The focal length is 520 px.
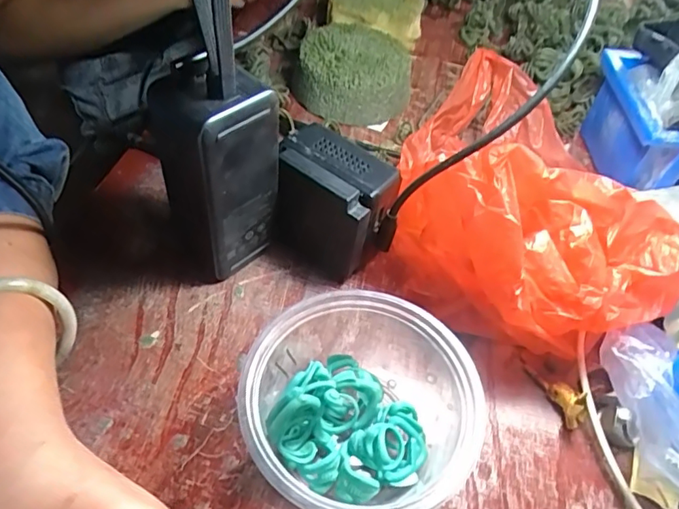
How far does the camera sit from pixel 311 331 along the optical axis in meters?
0.33

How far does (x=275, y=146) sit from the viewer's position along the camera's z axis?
12.00 inches

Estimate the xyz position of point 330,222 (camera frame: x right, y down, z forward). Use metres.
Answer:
(-0.006, -0.020, 0.327)

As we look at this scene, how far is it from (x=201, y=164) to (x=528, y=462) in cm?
24.6

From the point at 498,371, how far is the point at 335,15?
0.38 m

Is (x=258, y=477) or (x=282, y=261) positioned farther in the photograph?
(x=282, y=261)

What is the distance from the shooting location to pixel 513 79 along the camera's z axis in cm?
41.4

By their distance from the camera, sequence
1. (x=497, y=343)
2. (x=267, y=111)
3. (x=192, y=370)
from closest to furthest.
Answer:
(x=267, y=111), (x=192, y=370), (x=497, y=343)

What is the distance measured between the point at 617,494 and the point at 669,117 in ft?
0.95

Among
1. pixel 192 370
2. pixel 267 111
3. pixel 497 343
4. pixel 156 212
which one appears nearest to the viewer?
pixel 267 111

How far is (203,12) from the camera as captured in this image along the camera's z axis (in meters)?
0.24

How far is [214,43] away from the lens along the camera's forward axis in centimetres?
24.2

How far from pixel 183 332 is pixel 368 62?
0.28 metres

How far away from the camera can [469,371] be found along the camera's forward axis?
26.1cm

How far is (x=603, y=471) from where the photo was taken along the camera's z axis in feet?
0.99

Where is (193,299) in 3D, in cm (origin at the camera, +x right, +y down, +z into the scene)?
(-9.6, 3.0, 34.5)

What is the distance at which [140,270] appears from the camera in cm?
35.9

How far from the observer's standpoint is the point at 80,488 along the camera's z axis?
0.18 m

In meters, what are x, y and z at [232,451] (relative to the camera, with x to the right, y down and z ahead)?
(-0.058, 0.107, 0.286)

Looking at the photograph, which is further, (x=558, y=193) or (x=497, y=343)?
(x=497, y=343)

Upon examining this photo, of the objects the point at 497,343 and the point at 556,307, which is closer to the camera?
the point at 556,307

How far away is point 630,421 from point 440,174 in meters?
0.18

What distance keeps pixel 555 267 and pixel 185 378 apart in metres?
0.22
